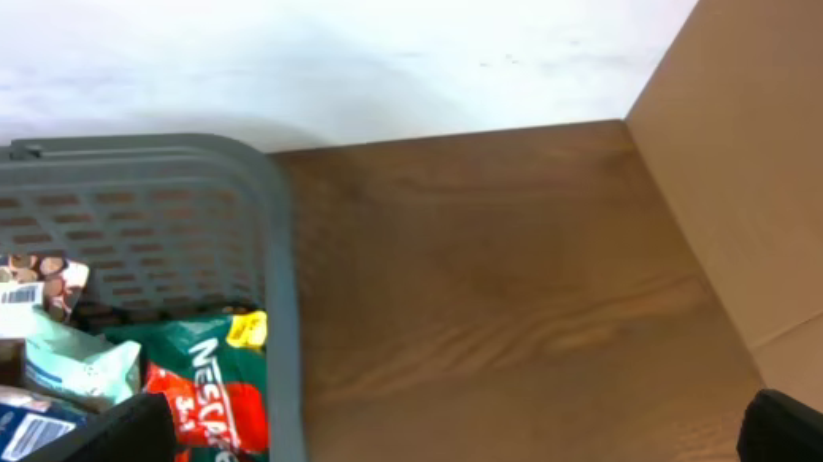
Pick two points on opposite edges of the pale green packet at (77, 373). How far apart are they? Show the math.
True span ≈ 5.3 cm
Edge pixels: (69, 399), (91, 336)
Span in pixels = √((91 - 69)² + (399 - 336)²) = 67 px
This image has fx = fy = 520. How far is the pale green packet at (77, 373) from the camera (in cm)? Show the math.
Depth = focal length × true span / span in pixels = 520 × 5.3 / 67 = 41.1 cm
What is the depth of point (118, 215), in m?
0.38
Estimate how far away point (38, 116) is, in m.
0.56
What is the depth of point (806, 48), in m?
0.53
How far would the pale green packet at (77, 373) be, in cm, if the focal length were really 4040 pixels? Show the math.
Depth = focal length × true span / span in pixels = 4040 × 5.3 / 67 = 319.6 cm
